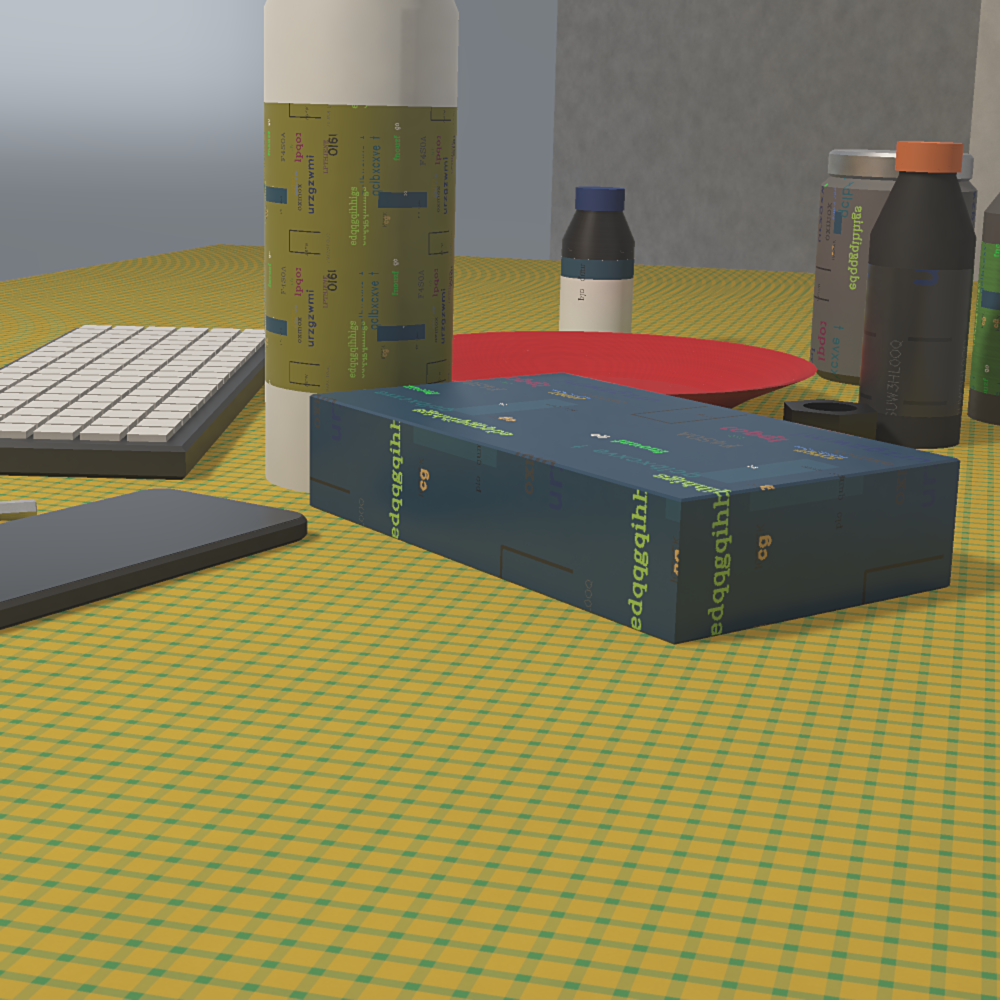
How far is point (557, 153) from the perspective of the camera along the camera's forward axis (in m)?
6.459

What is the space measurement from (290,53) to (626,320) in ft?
1.460

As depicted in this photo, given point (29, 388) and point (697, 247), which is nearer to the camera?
point (29, 388)

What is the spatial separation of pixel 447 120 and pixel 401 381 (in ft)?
0.336

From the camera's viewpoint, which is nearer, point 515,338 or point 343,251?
point 343,251

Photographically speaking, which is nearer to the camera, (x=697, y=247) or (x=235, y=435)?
(x=235, y=435)

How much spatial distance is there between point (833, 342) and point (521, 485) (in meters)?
0.488

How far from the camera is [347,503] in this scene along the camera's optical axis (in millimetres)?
658

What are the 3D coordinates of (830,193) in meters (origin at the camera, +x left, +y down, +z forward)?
(-0.186, -0.173, 1.006)

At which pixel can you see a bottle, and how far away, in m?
[597,264], 1.069 m

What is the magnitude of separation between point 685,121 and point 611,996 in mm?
5778

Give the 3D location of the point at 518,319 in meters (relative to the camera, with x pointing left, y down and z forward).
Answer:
(-0.013, -0.129, 1.278)

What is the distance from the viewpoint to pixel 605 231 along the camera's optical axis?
3.505ft

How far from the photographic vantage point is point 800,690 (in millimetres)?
482

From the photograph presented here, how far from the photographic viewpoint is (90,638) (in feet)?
1.677

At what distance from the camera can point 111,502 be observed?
2.111ft

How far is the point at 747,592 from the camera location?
532 mm

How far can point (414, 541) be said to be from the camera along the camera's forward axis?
0.624 m
